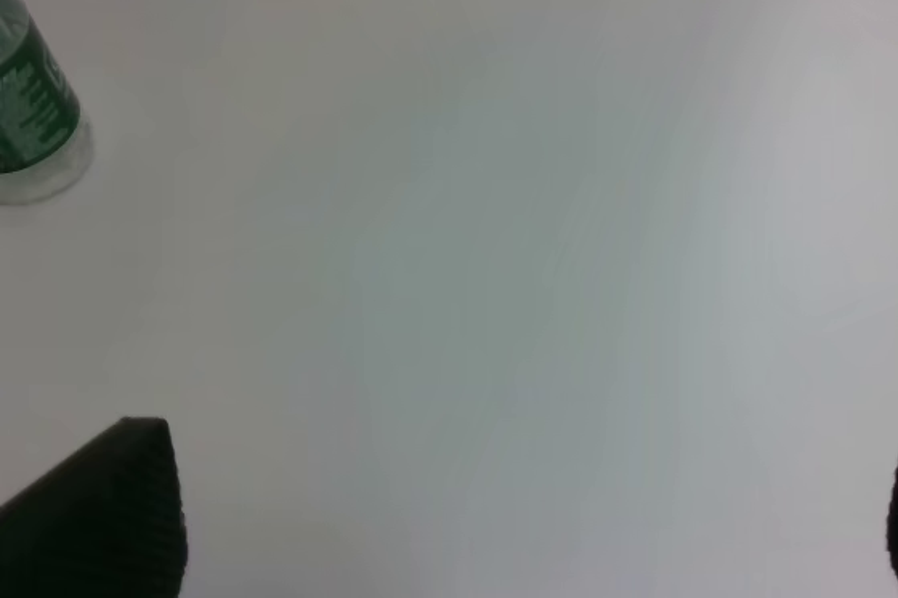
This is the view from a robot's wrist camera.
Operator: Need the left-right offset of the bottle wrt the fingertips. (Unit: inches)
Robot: left 7.4
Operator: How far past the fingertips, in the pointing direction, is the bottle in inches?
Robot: 11.0
